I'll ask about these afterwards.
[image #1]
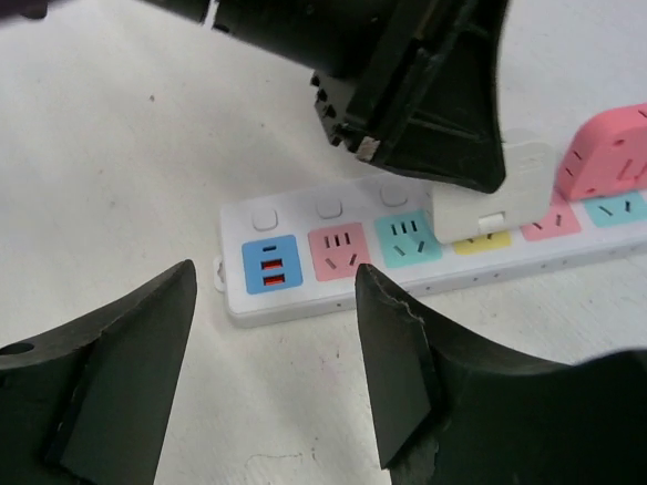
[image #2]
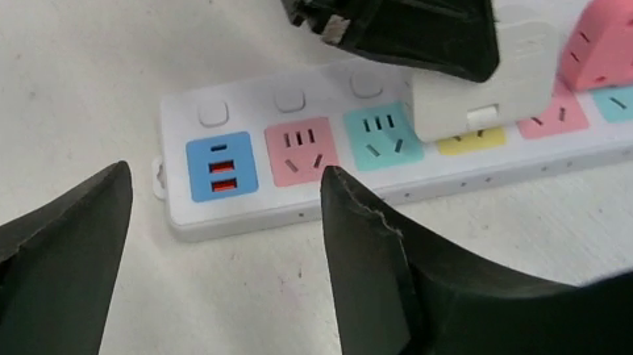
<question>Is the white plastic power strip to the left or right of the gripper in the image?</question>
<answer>Right.</answer>
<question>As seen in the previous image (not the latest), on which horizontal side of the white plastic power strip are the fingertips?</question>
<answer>Left.</answer>
